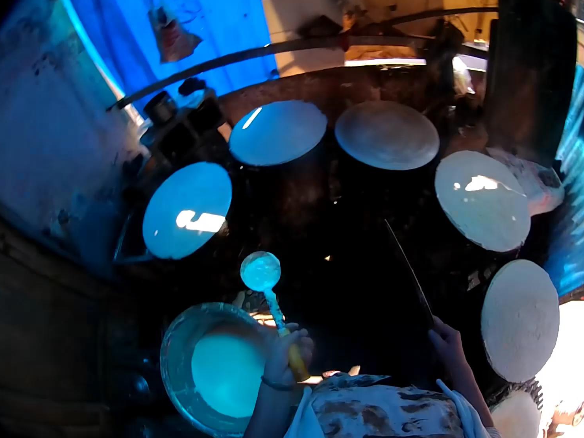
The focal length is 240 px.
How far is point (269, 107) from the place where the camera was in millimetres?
951

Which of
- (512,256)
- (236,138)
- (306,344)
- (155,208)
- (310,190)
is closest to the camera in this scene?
(306,344)

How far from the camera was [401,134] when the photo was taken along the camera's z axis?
73.9cm

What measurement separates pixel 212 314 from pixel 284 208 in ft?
1.71

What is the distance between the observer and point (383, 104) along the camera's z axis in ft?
2.76

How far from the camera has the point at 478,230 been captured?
52.4cm

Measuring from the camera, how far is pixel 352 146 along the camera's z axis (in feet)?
2.46

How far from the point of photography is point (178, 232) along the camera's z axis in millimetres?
709

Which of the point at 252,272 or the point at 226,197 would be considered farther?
the point at 226,197

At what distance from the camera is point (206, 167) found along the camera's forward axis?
812mm

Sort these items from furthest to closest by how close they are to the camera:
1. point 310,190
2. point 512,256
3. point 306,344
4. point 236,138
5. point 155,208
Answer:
point 310,190
point 236,138
point 155,208
point 512,256
point 306,344

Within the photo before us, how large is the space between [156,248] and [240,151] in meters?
0.46

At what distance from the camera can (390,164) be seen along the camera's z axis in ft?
2.25

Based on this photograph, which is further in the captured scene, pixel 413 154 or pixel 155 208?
pixel 155 208

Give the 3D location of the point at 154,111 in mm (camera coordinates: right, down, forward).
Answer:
(-609, -470, 854)

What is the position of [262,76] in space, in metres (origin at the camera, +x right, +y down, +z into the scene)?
(-0.157, -0.707, 1.040)

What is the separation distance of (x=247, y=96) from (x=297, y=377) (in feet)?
4.00

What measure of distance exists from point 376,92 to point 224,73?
75.6cm

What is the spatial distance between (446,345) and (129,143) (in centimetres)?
168.2

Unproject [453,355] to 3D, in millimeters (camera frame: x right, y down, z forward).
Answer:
(321, 275, 346)

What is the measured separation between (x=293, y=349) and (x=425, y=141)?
75.6cm

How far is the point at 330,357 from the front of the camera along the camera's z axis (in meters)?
1.18
